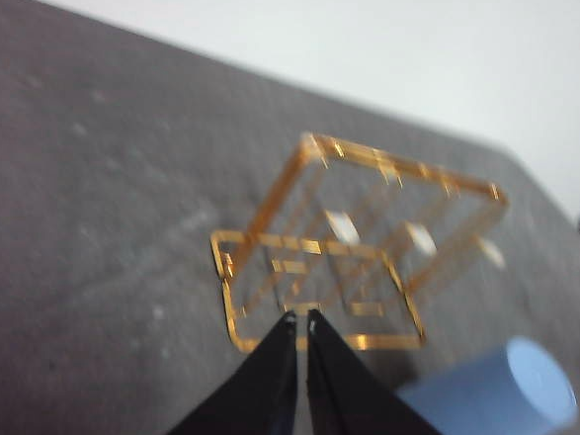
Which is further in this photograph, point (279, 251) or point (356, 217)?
point (356, 217)

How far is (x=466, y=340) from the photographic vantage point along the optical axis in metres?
0.55

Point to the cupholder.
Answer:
(359,247)

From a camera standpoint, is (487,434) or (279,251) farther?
(279,251)

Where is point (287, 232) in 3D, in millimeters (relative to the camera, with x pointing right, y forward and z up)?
(-3, 527, -18)

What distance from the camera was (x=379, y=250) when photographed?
586 mm

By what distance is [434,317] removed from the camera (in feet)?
1.79

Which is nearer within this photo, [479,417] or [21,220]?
[479,417]

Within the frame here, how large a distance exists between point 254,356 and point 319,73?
0.78 metres

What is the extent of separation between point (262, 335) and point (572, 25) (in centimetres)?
86.8

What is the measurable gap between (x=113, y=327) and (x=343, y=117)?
0.59m

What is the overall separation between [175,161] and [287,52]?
14.04 inches

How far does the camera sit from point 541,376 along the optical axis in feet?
0.97

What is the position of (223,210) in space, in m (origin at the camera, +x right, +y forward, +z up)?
(-0.074, 0.506, 0.008)

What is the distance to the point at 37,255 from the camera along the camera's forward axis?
14.50 inches

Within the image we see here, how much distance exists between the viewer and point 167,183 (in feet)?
1.62

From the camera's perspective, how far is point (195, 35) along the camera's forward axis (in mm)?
717

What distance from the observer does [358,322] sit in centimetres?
48.1
